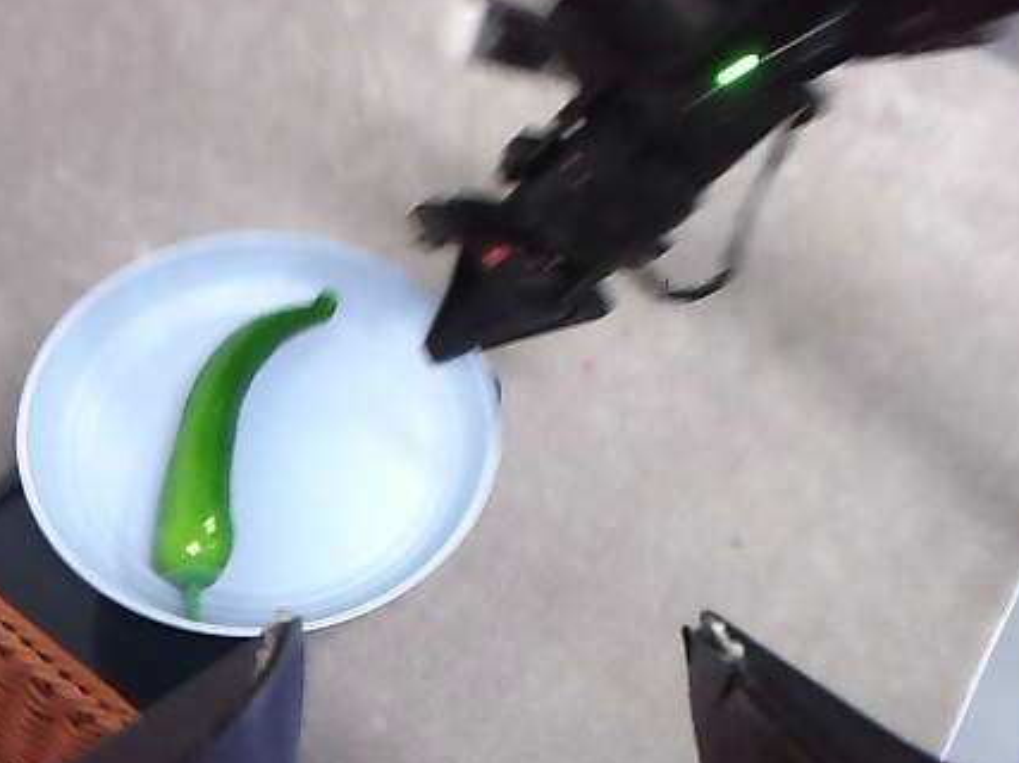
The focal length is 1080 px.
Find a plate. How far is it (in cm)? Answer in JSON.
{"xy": [368, 442], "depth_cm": 55.3}
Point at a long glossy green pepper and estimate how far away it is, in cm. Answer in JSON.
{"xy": [192, 537], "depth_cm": 47.3}
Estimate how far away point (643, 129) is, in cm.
39.8
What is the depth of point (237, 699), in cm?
10.6
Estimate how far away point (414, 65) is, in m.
0.77
